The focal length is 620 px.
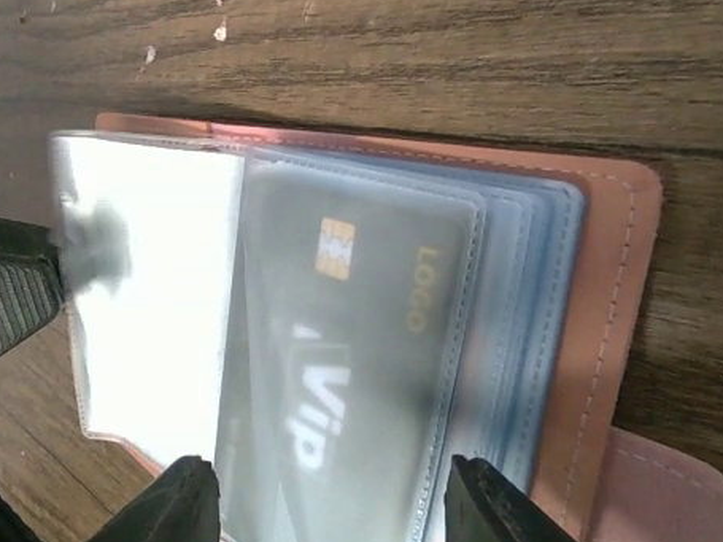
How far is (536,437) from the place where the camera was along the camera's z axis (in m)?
0.100

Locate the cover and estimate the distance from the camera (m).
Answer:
[612,304], 0.096 m

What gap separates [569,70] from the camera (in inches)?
4.01

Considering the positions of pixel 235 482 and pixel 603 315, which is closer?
pixel 603 315

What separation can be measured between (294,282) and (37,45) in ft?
0.555

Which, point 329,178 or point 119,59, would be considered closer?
point 329,178

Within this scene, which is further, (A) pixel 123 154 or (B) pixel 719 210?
(A) pixel 123 154

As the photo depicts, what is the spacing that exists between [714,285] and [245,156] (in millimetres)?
92

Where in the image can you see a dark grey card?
(350, 369)

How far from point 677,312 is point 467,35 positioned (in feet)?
0.192

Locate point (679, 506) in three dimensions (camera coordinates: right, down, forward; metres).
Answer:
(0.047, 0.035, 0.094)

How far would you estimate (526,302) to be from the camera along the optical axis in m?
0.098

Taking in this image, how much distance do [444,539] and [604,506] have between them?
0.090 feet

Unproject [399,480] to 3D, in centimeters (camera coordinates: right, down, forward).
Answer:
(0.7, 3.8, 11.3)

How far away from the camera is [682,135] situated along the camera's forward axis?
0.303 ft

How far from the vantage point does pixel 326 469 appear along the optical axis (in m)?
0.123

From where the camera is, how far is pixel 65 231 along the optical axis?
17.0 cm

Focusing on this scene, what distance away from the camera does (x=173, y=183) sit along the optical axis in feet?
0.481

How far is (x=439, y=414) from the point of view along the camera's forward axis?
107mm
